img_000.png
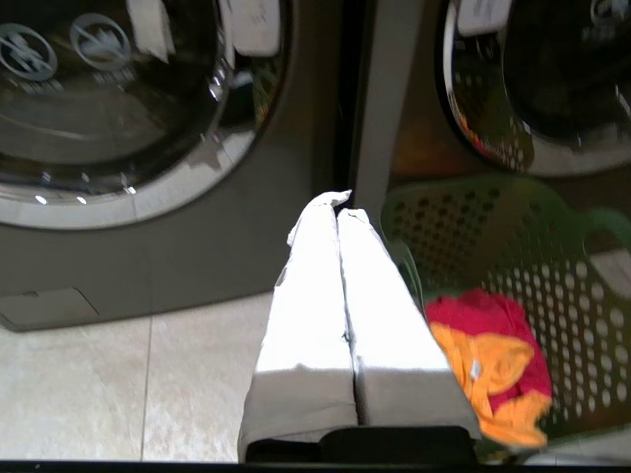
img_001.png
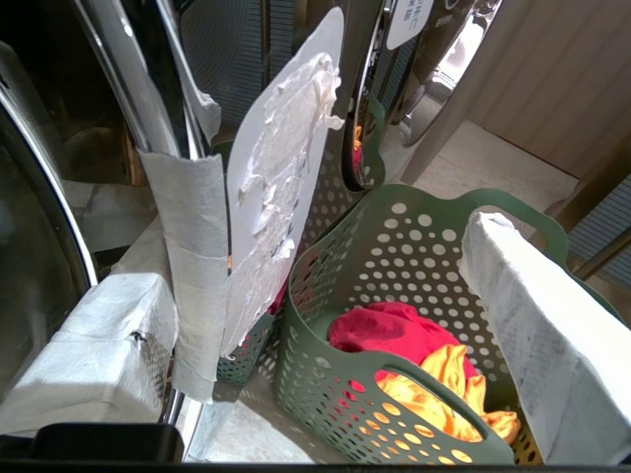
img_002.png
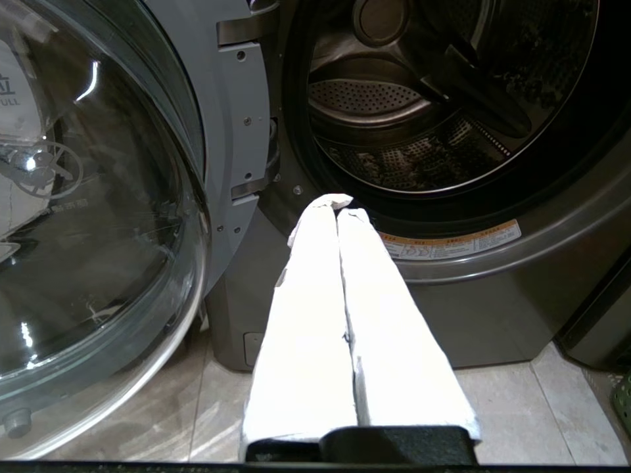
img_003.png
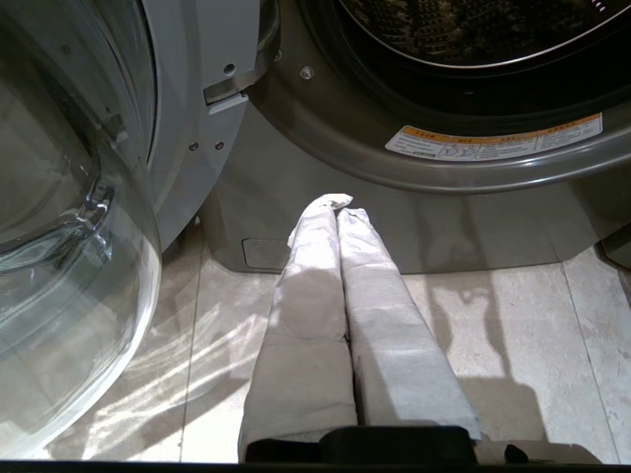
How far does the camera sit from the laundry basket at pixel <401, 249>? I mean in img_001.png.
roughly 0.60 m
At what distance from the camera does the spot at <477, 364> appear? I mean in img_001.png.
roughly 0.60 m
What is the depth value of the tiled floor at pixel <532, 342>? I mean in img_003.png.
roughly 0.75 m
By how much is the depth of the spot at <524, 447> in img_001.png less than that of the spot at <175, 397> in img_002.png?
0.33 m
